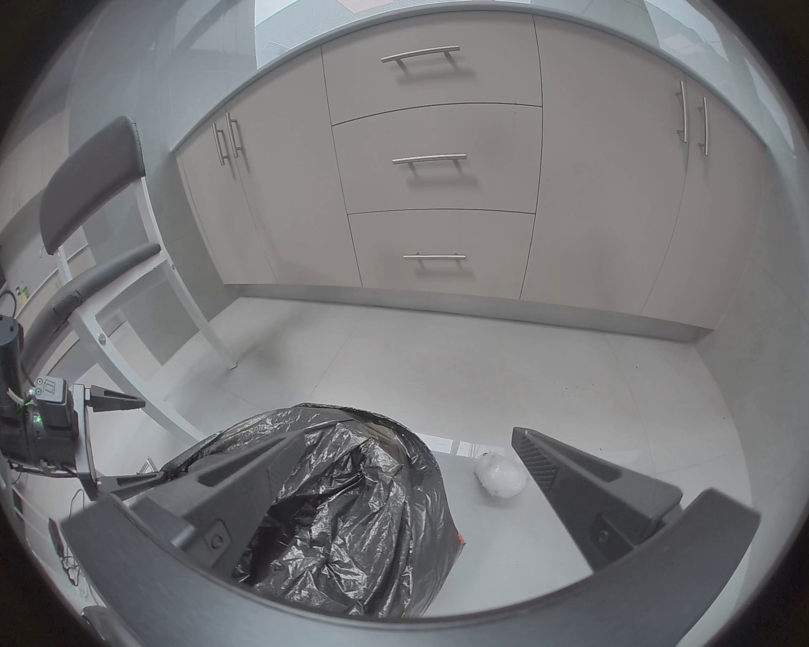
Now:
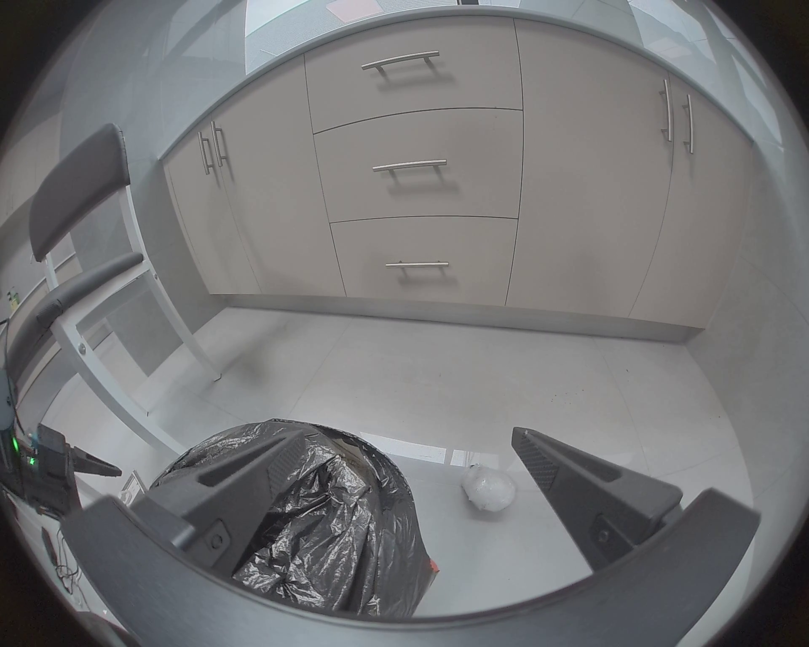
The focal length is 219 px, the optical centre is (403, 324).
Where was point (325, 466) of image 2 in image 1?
[359, 448]
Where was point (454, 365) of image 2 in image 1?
[469, 356]
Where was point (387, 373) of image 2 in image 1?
[402, 363]
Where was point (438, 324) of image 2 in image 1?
[453, 316]
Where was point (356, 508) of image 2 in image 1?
[392, 485]
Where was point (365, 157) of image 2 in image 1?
[384, 149]
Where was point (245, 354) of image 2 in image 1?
[261, 342]
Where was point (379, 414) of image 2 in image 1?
[395, 402]
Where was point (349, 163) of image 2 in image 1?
[368, 155]
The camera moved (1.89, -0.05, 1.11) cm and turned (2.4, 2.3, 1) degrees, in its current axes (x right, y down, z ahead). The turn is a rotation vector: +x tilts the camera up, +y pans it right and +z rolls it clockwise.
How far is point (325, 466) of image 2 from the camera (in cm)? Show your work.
Match in image 1: (359, 448)
Lens distortion: too large to triangulate
Estimated depth ≈ 14.3 cm
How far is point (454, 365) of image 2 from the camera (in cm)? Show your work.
Match in image 1: (469, 356)
Lens distortion: small
Without the rotation = (469, 356) rotated by (-2.4, -2.3, -1) degrees = (461, 364)
Disparity in x = 461 - 454 = 7 px, too small to triangulate
Estimated depth ≈ 54.6 cm
